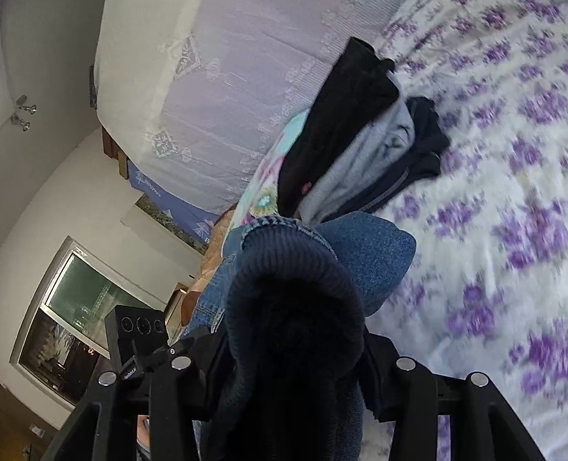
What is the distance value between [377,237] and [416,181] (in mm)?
227

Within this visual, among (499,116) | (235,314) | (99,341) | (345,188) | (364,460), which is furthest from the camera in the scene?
(99,341)

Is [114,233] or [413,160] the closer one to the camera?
[413,160]

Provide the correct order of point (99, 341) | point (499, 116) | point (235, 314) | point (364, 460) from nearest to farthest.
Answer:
point (235, 314), point (364, 460), point (499, 116), point (99, 341)

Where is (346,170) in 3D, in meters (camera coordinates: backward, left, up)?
(-0.343, -0.085, 0.083)

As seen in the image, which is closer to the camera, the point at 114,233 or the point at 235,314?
the point at 235,314

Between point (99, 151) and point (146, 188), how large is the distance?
0.71 m

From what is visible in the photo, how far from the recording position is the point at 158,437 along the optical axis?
0.135 ft

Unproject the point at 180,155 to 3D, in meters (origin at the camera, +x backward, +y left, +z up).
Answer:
(-1.110, 0.482, 0.351)

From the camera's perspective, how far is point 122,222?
1783 mm

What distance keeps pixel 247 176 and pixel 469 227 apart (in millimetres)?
1023

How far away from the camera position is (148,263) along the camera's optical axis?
181.9 cm

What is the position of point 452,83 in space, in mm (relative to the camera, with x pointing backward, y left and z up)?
(-330, -287, 265)

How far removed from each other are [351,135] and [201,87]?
2.435ft

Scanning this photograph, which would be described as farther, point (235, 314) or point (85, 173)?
point (85, 173)

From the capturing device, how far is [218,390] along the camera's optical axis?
0.232 ft

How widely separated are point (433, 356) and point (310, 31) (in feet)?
2.43

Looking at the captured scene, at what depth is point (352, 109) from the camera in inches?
11.13

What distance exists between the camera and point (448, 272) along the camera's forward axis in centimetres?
19.0

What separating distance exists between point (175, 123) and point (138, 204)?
1.19 metres

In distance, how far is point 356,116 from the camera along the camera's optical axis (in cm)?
28.9

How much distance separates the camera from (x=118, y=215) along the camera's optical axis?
1.78 meters

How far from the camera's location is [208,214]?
1544mm
